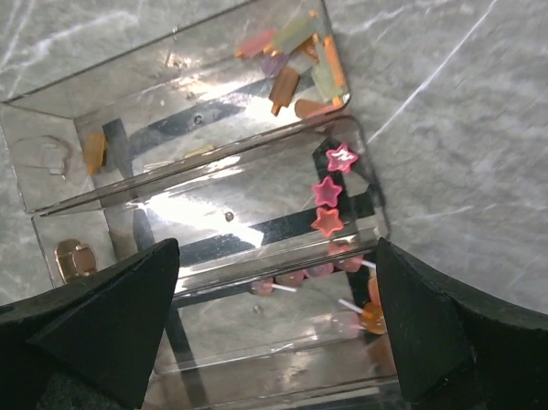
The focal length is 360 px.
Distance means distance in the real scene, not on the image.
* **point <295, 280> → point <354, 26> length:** 19.2 centimeters
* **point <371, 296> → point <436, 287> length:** 18.5 centimeters
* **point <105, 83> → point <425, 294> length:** 29.9 centimeters
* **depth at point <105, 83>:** 29.9 centimeters
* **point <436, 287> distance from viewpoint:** 9.2 centimeters
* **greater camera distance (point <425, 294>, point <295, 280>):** point <295, 280>
